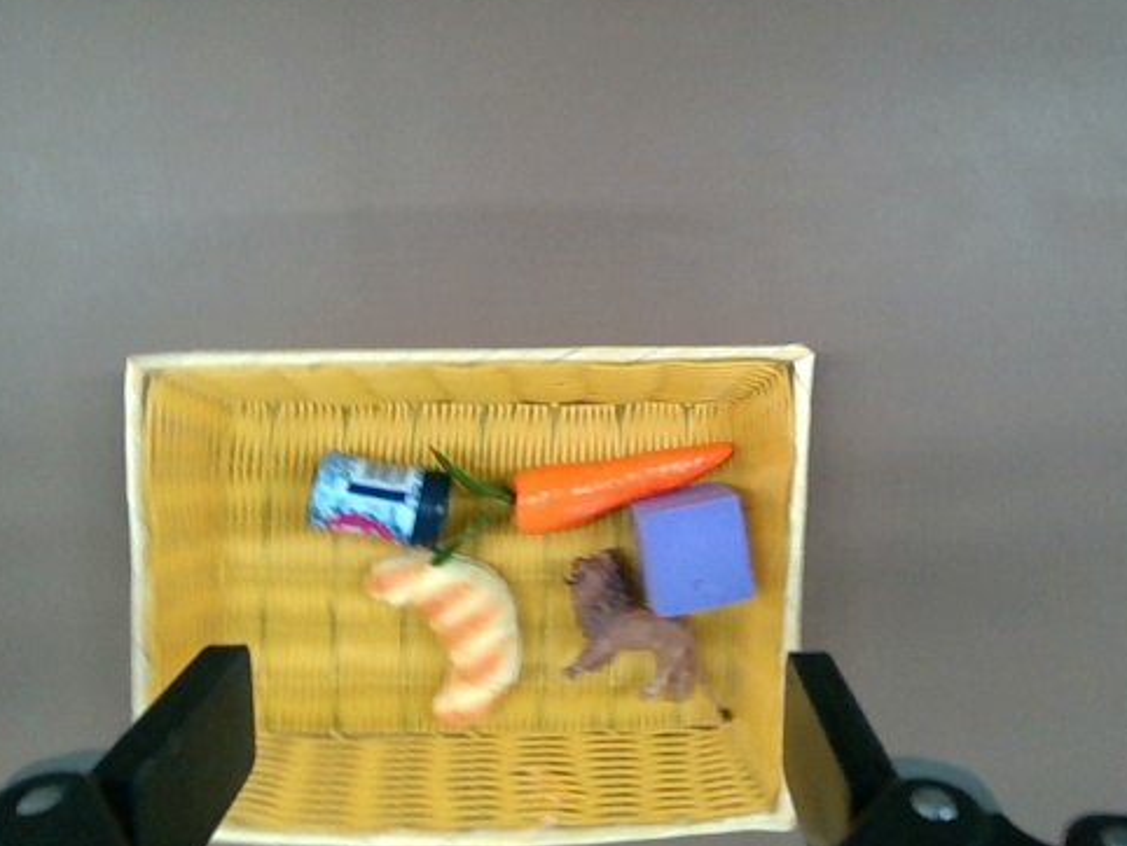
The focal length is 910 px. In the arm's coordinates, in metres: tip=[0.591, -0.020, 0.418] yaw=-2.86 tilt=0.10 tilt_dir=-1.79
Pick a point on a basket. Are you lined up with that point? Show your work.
Basket: pixel (578, 760)
Spot straight below the gripper: (535, 416)
Offset right in the image ~ 0.023 m
Offset up in the image ~ -0.212 m
Image right, in the arm's axes = (cos(yaw), sin(yaw)) = (cos(-2.86), sin(-2.86)) = (-0.961, -0.278)
Image up, in the arm's axes = (-sin(yaw), cos(yaw)) = (0.278, -0.961)
Move = offset right * image right + offset up * image up = 0.023 * (-0.961, -0.278) + (-0.212) * (0.278, -0.961) = (-0.081, 0.197) m
Goal = tip + move = (0.591, -0.020) + (-0.081, 0.197) = (0.510, 0.177) m
Distance to move = sqrt((-0.081)**2 + 0.197**2) = 0.213 m
Lined up (within 0.02 m)? 0.213 >= 0.02, so no
